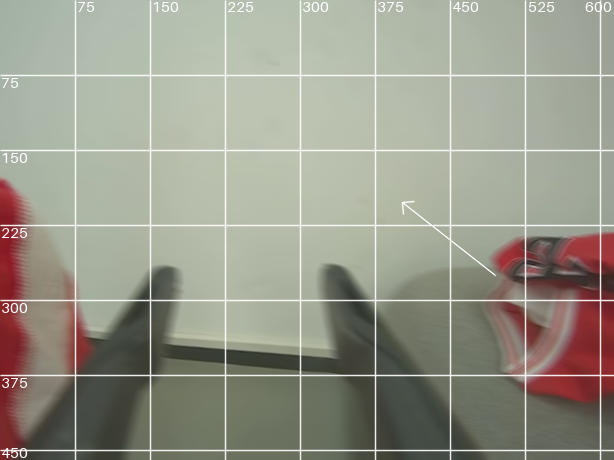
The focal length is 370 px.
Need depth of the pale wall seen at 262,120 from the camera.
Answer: 58.2 cm
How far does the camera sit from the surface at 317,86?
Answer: 56.4 cm
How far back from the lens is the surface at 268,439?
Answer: 59.7 cm
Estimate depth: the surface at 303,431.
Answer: 61.6 cm
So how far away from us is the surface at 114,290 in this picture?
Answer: 69.8 cm
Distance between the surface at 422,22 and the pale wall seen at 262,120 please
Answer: 25.6 cm
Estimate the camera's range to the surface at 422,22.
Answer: 53.4 cm
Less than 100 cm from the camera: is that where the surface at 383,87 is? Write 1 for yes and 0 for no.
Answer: 1
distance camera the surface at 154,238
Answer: 65.5 cm
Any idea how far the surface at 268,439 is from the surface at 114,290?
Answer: 42.7 cm
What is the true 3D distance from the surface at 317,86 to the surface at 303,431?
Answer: 57.8 cm
